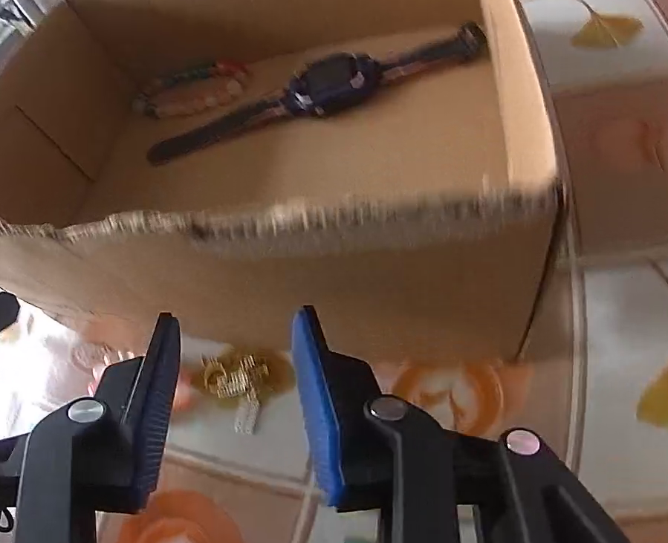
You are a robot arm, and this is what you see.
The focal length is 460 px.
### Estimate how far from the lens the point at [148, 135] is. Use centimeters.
Estimated at 30 centimeters.

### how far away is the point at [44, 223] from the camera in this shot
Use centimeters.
Roughly 28 centimeters.

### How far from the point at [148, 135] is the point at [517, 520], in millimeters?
It comes to 322 millimeters.

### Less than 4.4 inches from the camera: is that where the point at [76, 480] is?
yes

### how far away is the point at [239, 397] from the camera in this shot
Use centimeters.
I'd say 19 centimeters.

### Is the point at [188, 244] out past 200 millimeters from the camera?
no

